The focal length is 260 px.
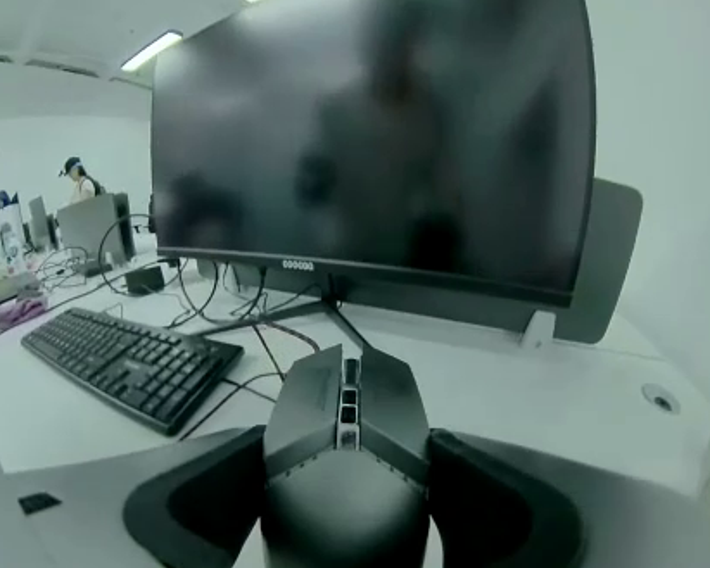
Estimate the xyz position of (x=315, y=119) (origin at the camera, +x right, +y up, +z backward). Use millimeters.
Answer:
(-43, 186, -271)

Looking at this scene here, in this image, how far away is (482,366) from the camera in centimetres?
31.5

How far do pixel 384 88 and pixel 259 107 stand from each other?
0.509 ft

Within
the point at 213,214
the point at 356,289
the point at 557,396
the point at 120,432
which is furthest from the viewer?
the point at 356,289

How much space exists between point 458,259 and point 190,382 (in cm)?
30.8

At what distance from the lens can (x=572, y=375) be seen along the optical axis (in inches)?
11.44

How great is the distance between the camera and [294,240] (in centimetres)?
32.1

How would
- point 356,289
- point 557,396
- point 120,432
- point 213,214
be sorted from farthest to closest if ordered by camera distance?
point 356,289, point 213,214, point 557,396, point 120,432

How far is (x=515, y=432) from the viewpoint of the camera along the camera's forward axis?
21.2 centimetres

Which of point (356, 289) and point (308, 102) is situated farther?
point (356, 289)

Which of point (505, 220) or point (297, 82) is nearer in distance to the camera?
point (505, 220)

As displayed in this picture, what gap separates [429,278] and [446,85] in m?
0.199

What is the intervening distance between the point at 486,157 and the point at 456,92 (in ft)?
0.233

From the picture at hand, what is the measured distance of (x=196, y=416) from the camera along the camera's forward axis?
0.215 metres

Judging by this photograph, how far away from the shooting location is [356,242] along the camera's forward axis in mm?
296

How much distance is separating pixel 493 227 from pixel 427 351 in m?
0.186

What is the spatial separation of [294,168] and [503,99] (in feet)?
0.765

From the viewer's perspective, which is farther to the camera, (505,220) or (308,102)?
(308,102)

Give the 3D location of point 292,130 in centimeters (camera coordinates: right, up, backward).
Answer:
(-7.1, 18.1, -28.2)

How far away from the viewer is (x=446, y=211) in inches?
10.07

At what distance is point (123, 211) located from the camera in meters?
0.671

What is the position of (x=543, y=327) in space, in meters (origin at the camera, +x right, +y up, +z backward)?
(0.288, -0.061, -0.347)

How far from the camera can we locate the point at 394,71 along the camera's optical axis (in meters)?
0.231
